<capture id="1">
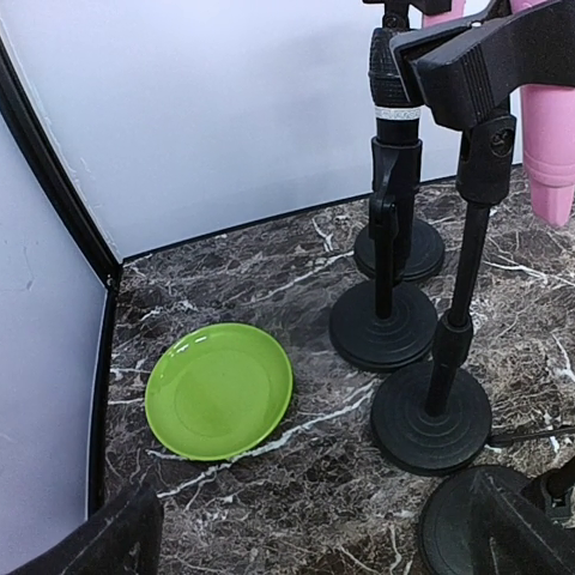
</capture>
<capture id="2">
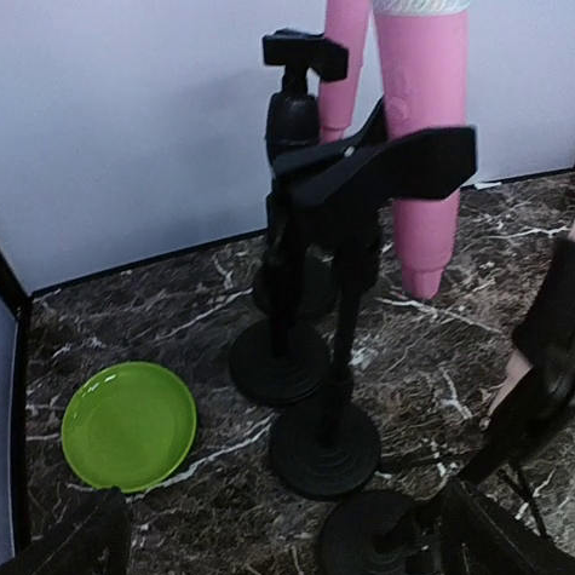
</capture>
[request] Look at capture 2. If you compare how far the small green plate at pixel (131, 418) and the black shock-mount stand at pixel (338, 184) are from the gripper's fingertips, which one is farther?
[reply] small green plate
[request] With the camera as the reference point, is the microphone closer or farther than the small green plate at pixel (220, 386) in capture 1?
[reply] closer
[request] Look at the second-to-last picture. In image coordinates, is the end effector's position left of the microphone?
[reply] Yes
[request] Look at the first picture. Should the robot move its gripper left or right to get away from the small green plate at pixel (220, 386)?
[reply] right
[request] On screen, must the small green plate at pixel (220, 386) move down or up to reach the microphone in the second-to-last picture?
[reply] up
